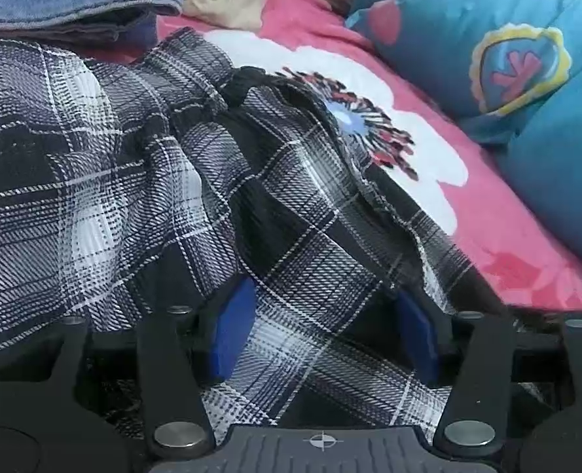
Input: depth of point x=267, y=349
(in millimeters)
Output: 144 millimetres
Input: Compare point x=116, y=301 with point x=290, y=336: which one is closer to the camera?
Output: point x=116, y=301
Input: Estimate depth: point x=124, y=184. (in millimeters)
Output: 134 millimetres
Input: please estimate depth for point x=418, y=127
(in millimeters)
Output: 422 millimetres
Input: Along the viewing direction, how far away is point x=110, y=150 (millimeters)?
Output: 132 millimetres
